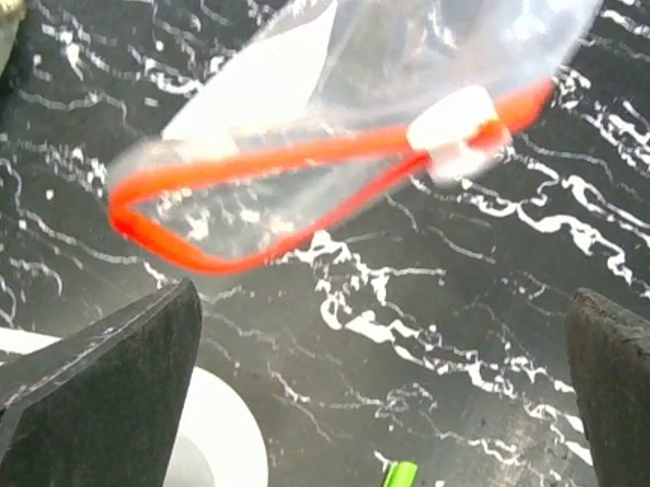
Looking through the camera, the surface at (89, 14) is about 21.4 in away.
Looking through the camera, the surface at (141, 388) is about 4.8 in away.
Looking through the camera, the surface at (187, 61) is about 20.7 in away.
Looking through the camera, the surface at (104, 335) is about 4.6 in away.
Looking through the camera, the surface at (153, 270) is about 17.1 in away.
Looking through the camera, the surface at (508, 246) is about 18.3 in away.
